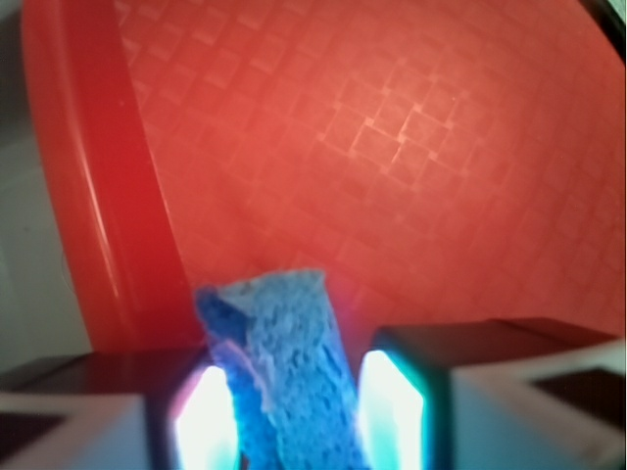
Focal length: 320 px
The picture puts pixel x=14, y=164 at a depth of 79 millimetres.
